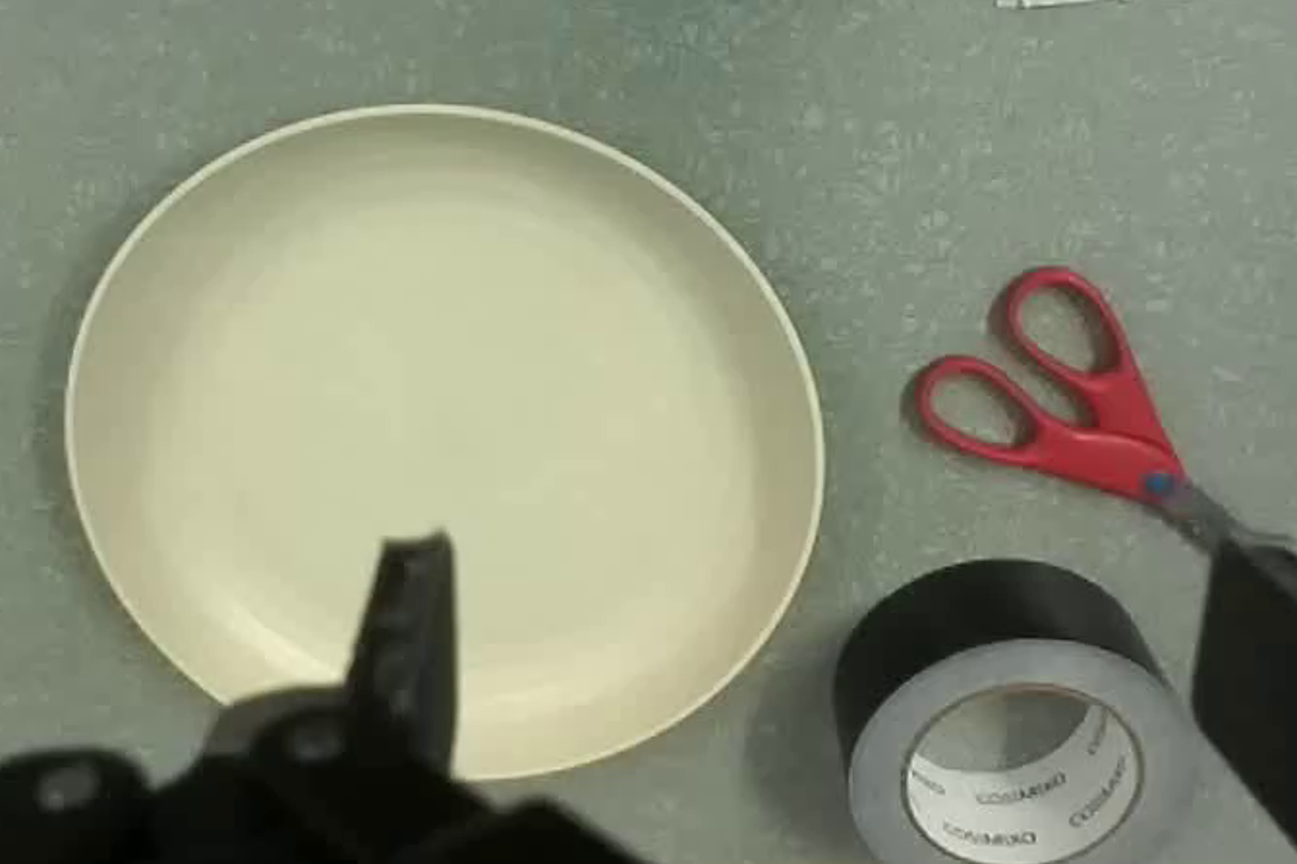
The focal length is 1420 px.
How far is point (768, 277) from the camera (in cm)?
47.5
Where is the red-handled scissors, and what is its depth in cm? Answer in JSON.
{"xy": [1104, 447], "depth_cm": 48.1}
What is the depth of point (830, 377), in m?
0.49
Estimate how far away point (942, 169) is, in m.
0.45
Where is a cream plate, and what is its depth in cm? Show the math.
Pixel: (447, 395)
Edge pixels: (82, 319), (814, 544)
Span in the image = sqrt((814 - 82)^2 + (544 - 319)^2) = 766 px
True span: about 25.5 cm
Depth = focal length * true span / span in the image = 1420 * 25.5 / 766 = 47.3 cm
